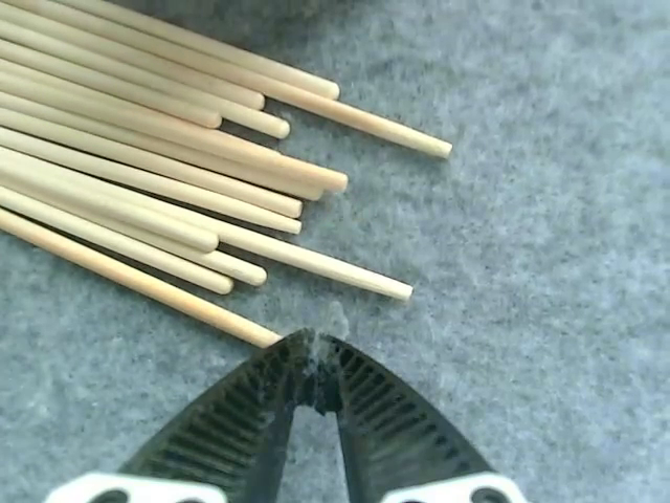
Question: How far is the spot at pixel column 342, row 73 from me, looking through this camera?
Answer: 0.151 meters

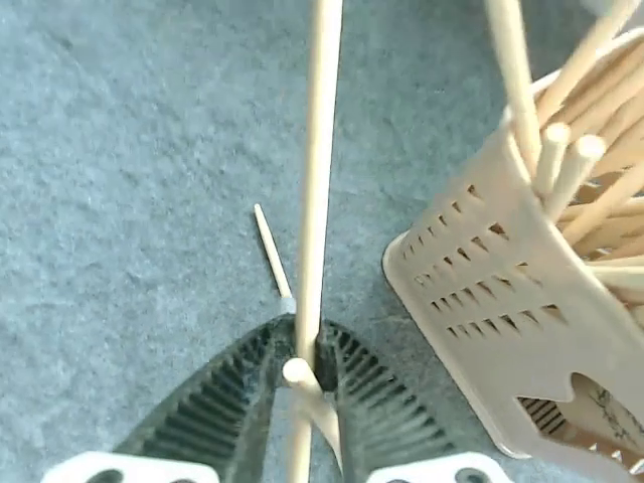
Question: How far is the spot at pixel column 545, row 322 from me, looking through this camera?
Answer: 0.156 meters

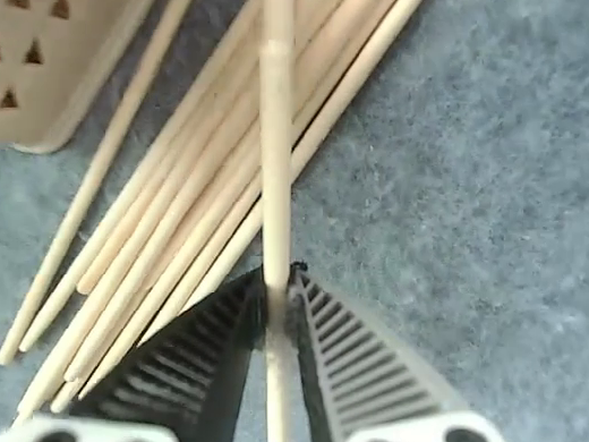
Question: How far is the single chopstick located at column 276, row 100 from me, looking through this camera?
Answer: 0.107 meters

